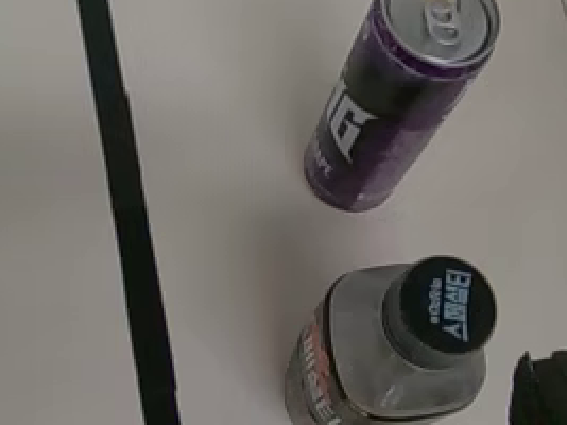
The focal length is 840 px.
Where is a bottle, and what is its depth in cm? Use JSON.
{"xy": [385, 362], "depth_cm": 32.6}
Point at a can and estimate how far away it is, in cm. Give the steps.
Position in the image: (434, 22)
Endpoints: (349, 59), (447, 115)
Span in the image = √((447 - 349)² + (115 - 59)²) = 113 px
Real span ≈ 5.2 cm
Distance = focal length · real span / span in the image = 840 · 5.2 / 113 = 38.7 cm
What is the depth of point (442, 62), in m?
0.355
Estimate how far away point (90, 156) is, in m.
0.472
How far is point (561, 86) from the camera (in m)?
0.549
